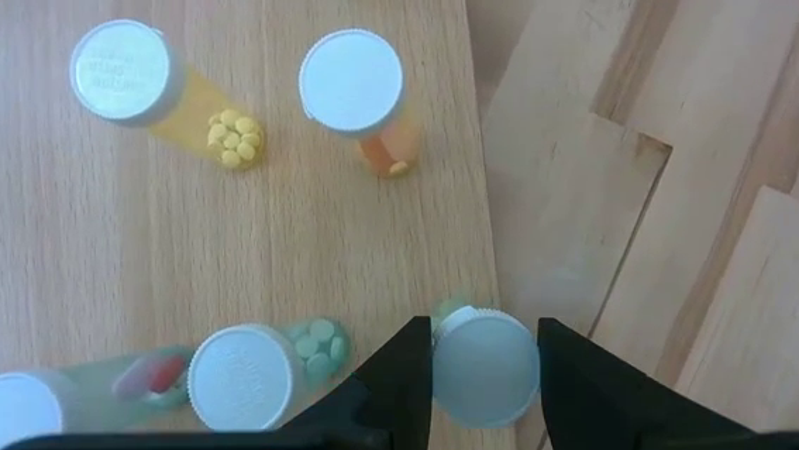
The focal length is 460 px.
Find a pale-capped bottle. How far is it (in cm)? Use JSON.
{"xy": [482, 368], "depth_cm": 10.3}
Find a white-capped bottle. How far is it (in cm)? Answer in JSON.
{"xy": [123, 71], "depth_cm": 11.3}
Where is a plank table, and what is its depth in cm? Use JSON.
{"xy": [722, 212], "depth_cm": 20.8}
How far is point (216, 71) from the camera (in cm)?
17.7
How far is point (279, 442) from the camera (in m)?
0.035
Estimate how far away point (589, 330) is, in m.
0.208
